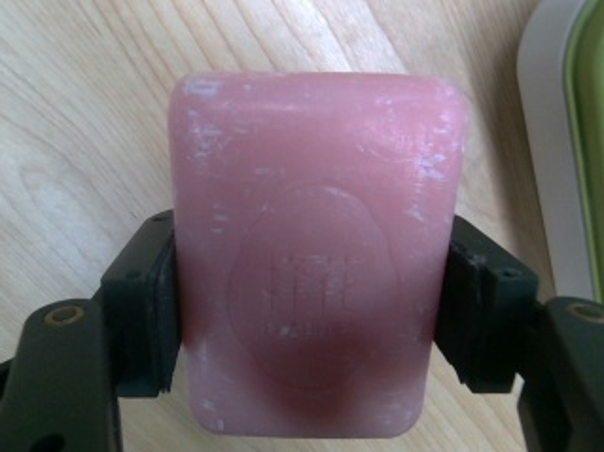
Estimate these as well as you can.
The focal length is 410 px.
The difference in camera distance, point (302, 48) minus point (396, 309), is 44 mm.
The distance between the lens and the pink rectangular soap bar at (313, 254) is 74 mm.
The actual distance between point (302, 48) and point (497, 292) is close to 88 mm.
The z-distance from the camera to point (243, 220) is 72 mm.
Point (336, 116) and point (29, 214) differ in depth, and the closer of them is point (336, 116).
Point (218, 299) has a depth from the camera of 77 mm.
